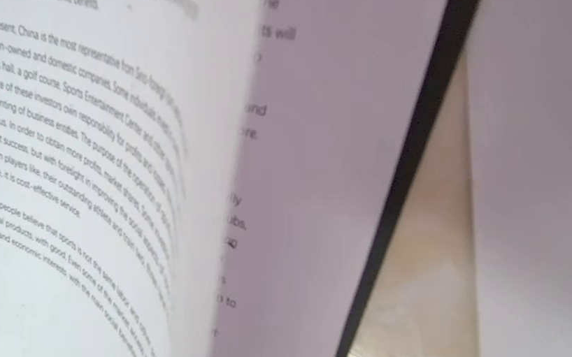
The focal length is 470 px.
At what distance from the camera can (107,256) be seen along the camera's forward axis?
156 mm

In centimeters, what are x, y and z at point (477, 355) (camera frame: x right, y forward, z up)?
(4.7, 13.5, -4.3)

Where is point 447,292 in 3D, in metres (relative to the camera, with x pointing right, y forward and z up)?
(0.039, 0.133, -0.028)

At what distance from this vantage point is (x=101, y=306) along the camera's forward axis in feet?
0.530

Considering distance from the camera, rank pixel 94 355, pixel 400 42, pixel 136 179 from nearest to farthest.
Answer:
pixel 400 42
pixel 136 179
pixel 94 355

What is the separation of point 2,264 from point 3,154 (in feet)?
0.150

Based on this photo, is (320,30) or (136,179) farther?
(136,179)

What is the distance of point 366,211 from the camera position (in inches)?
5.21

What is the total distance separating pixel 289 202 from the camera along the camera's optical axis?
0.448 feet

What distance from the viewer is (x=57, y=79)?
144mm

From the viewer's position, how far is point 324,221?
13.5cm

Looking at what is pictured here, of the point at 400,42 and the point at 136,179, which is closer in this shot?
the point at 400,42

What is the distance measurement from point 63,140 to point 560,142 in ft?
0.446

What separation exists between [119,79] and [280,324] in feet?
0.282

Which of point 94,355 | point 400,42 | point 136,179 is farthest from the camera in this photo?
point 94,355

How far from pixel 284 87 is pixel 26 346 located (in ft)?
0.488

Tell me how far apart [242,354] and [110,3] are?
0.111 meters

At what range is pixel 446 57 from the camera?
0.121 metres

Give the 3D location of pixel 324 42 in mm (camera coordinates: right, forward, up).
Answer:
(8, 125, 31)

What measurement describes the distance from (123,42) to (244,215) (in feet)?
0.198

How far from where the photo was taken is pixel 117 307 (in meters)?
0.160

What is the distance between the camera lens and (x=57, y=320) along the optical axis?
16.9 cm

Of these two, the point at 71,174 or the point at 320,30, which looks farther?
the point at 71,174
